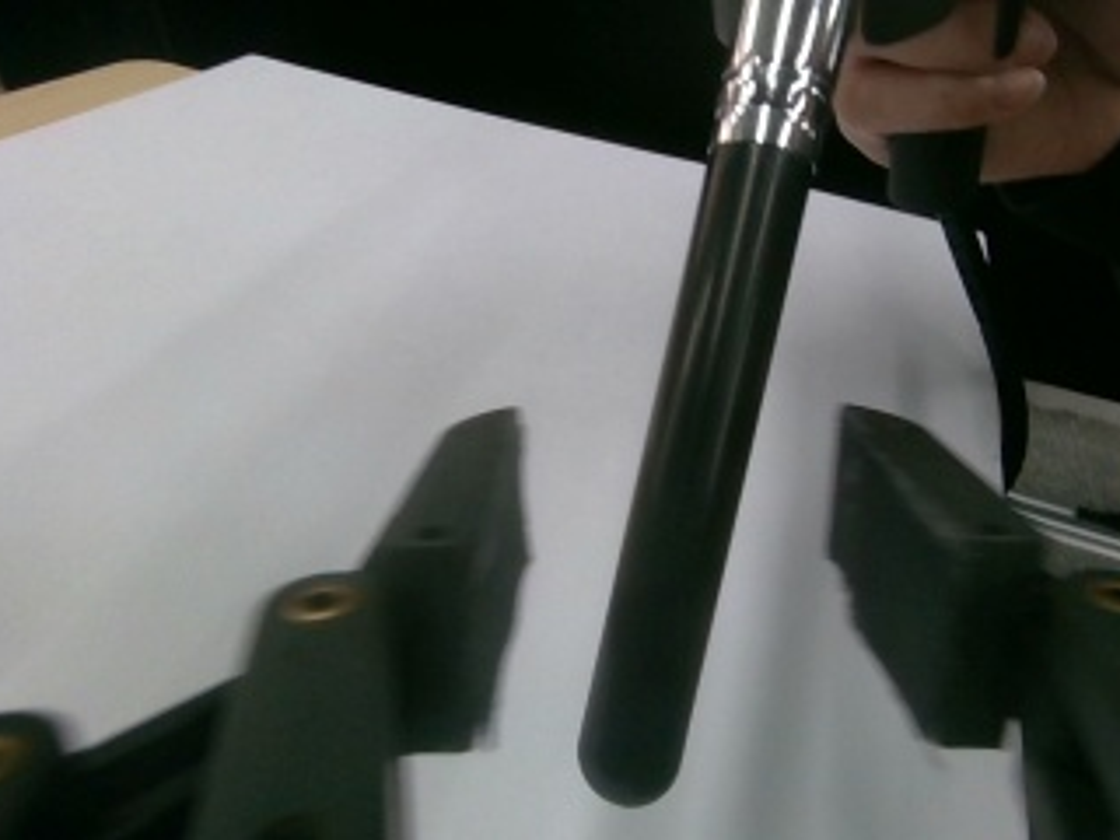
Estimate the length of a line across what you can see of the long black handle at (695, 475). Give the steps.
True span ≈ 1.0 cm
Opposite edges: (641, 463), (740, 485)
Span in the image = sqrt((740 - 641)^2 + (485 - 463)^2) = 101 px
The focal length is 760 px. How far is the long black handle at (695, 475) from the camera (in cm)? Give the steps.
Distance from the camera = focal length * true span / span in the image = 760 * 1.0 / 101 = 7.5 cm
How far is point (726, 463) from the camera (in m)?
0.076
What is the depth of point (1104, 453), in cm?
140.5
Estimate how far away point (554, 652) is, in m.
0.203
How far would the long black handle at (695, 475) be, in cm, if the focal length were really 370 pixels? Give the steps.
Distance from the camera = focal length * true span / span in the image = 370 * 1.0 / 101 = 3.7 cm
